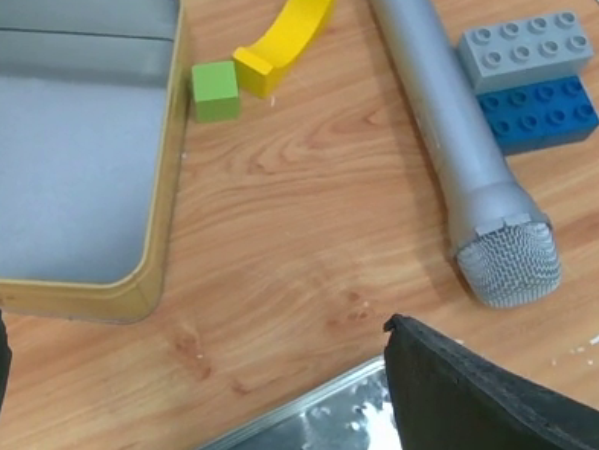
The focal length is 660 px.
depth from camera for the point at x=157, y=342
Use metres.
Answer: About 0.339 metres
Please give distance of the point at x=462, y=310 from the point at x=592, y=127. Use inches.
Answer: About 5.0 inches
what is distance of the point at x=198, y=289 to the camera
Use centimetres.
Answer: About 35.3 centimetres
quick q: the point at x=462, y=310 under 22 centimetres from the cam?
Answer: No
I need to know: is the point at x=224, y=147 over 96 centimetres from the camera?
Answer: No
